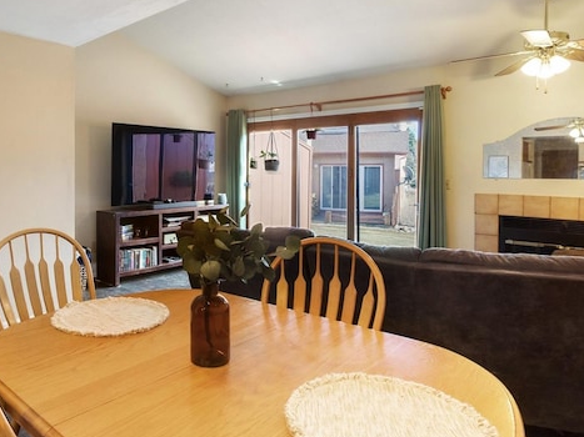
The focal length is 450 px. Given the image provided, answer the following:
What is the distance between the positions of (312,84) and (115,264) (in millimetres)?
3305

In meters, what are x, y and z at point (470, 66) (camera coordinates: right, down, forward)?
(1.88, -1.59, 4.78)

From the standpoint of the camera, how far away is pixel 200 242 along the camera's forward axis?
1.08 metres

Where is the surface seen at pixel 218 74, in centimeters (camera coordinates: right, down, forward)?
(-97, -190, 594)

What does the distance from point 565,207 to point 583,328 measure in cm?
303

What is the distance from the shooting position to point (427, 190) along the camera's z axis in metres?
4.93

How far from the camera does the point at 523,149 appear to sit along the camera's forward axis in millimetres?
4582

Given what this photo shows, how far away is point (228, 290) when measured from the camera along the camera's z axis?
3.01 m

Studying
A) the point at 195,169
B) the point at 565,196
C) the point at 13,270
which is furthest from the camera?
the point at 195,169

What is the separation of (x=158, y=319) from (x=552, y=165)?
4364mm

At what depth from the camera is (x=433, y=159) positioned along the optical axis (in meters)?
4.89

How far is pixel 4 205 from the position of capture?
340 cm

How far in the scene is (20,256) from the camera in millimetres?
3450

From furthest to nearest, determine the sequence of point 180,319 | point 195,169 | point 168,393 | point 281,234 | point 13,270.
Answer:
point 195,169
point 281,234
point 13,270
point 180,319
point 168,393

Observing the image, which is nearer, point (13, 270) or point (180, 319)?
point (180, 319)

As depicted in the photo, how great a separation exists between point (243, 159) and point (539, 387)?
510cm

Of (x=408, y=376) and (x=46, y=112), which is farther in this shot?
(x=46, y=112)

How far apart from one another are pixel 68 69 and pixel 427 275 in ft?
11.0

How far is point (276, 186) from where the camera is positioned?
21.2 ft

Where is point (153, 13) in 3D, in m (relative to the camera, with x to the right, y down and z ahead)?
(-1.00, -1.48, 3.27)

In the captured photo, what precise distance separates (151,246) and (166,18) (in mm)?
2539

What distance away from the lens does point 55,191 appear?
369 cm

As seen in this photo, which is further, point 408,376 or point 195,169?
point 195,169
